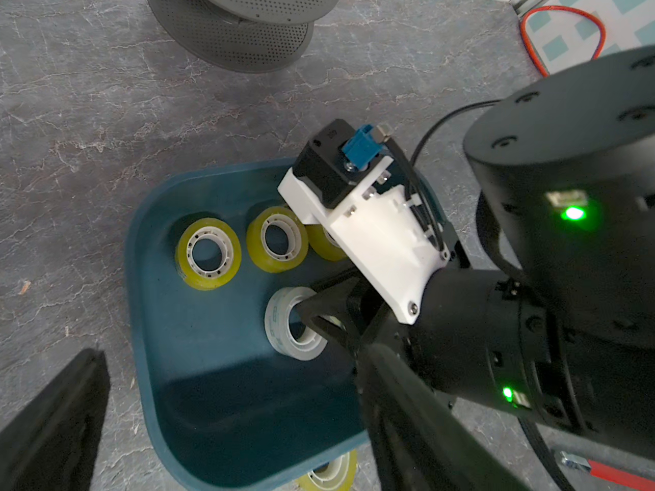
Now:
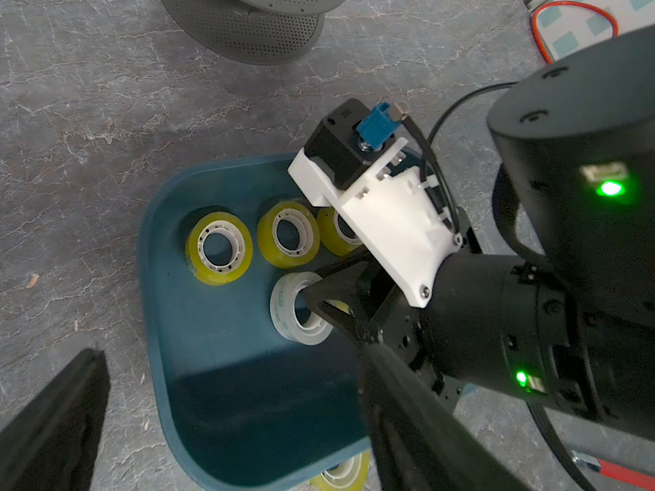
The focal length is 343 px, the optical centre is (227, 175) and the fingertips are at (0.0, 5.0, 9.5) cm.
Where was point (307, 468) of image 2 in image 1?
[291, 469]
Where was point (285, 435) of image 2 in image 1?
[272, 437]
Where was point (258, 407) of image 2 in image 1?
[246, 410]
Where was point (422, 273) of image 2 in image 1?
[410, 289]
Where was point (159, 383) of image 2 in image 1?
[145, 387]
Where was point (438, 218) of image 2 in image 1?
[424, 235]
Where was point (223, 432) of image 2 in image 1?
[211, 435]
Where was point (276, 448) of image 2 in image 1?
[262, 450]
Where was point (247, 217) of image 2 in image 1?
[236, 223]
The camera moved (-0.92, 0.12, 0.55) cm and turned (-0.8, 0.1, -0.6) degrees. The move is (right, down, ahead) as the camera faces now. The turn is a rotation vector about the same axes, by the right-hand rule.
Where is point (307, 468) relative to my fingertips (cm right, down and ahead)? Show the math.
In image 1: (291, 469)
Lens distortion: small
With the camera's turn undone = (291, 469) rotated by (0.8, -0.1, 0.6) degrees = (287, 461)
Parallax in x = 287 - 307 = -20 px
Pixels from centre = 287 - 227 = 60 px
Depth = (focal length × move right - pixels from centre × move ahead) / parallax = (343 × (-0.92) - 60 × 0.55) / (-20) = (-315.56 - 33) / (-20) = -348.56 / (-20) = 17.4 cm
Right of the camera ≈ 4.0 cm
Down from the camera ≈ 14.0 cm
Offset = (right, down, depth) - fingertips = (4.0, 14.0, 17.4) - (0.0, 5.0, 9.5) = (4.0, 9.0, 7.9) cm
Is that point where the fingertips would close? no
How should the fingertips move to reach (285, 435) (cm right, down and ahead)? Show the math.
In image 1: (272, 437)
Lens distortion: small, but non-square pixels can throw off triangulation
Depth by eye ≈ 20.6 cm
Right of the camera ≈ 3.5 cm
Down from the camera ≈ 14.7 cm
Offset = (right, down, depth) - fingertips = (3.5, 14.7, 20.6) - (0.0, 5.0, 9.5) = (3.5, 9.7, 11.1) cm
Is that point where the fingertips would close? no
